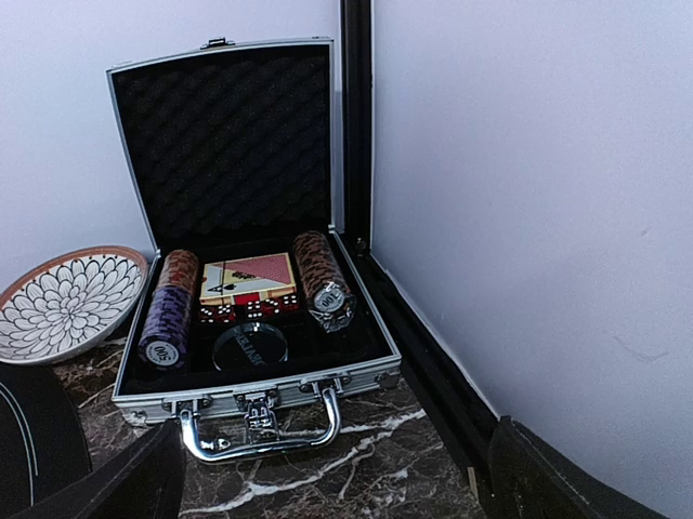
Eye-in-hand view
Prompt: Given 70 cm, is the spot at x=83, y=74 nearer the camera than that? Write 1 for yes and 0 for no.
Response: 1

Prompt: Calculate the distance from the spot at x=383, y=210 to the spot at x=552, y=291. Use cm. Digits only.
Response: 26.2

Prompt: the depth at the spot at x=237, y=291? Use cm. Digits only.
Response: 33.1

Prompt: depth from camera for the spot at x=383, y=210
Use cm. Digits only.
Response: 44.6

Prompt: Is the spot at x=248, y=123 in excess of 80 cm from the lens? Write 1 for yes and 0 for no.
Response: 0

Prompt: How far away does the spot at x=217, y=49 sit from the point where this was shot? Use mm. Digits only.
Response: 274

